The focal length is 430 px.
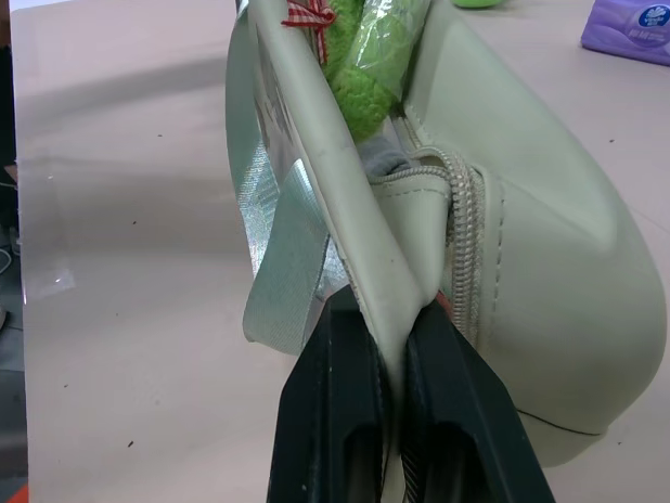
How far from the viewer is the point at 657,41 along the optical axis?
0.427 m

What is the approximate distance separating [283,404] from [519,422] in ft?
0.111

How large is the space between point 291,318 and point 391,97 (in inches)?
2.86

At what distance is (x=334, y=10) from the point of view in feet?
0.377

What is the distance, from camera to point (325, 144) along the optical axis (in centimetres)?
8.6

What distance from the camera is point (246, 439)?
194mm

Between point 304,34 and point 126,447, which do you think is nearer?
point 304,34

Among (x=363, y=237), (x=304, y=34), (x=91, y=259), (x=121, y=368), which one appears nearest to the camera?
(x=363, y=237)

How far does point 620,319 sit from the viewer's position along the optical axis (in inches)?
3.46

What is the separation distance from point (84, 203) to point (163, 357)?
0.154m

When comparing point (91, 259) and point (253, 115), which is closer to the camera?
point (253, 115)

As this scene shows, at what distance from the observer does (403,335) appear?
0.069 metres

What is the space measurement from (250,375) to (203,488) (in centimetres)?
5.3

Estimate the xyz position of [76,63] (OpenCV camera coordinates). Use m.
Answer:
(-0.286, -0.208, 0.467)

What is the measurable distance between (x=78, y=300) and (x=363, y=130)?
0.213 m

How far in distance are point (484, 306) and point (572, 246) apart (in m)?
0.022

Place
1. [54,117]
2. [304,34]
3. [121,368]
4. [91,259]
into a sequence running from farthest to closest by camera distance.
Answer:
[54,117], [91,259], [121,368], [304,34]

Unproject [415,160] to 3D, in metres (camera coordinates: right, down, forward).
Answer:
(0.019, -0.022, 0.104)

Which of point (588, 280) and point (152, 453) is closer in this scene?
point (588, 280)

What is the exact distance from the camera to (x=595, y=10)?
17.35 inches

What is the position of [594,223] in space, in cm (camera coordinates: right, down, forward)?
(5.5, -0.6, 9.1)

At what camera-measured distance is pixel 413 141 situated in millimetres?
127

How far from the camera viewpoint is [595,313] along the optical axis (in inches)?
3.46
